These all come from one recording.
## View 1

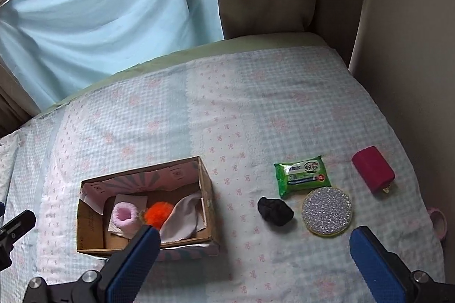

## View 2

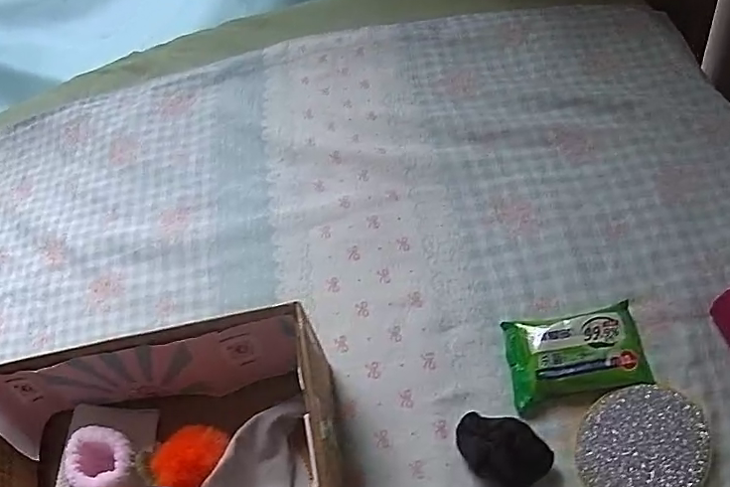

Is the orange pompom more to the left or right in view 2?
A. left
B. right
A
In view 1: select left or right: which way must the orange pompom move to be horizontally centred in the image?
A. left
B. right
B
